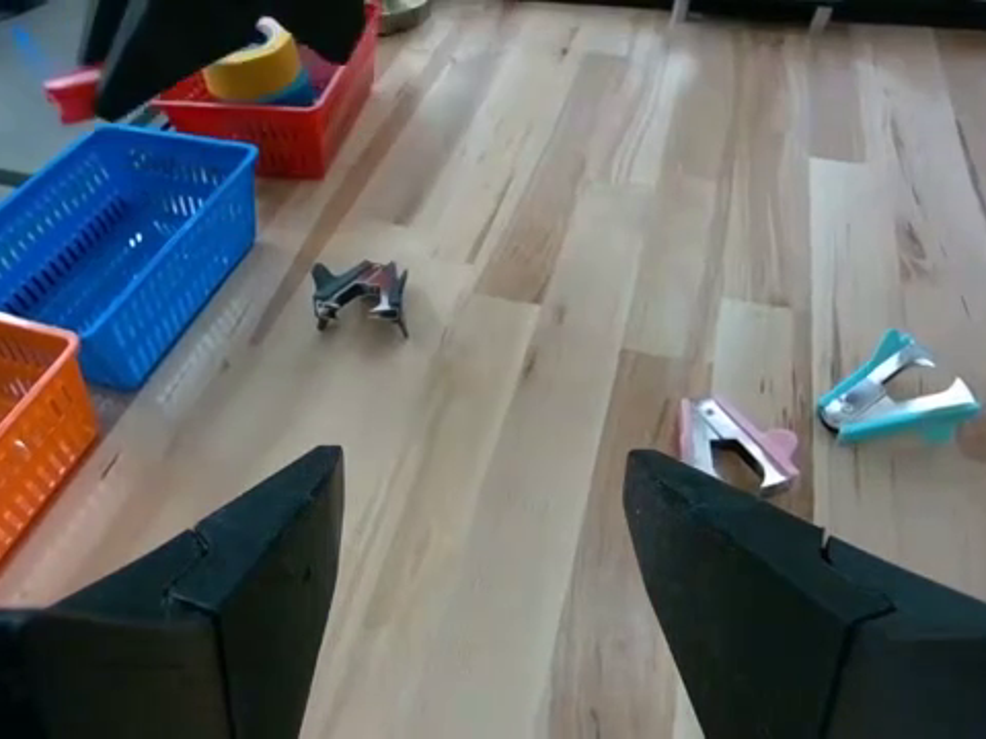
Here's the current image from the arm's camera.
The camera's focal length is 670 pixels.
**Suppose the lens faces north horizontally: is the tape rolls located at 261,60 more to the east or west of the image centre?**
west

**Relative to the tape rolls located at 261,60, is a rightward gripper move in the camera view a move toward or away from it?**
away from

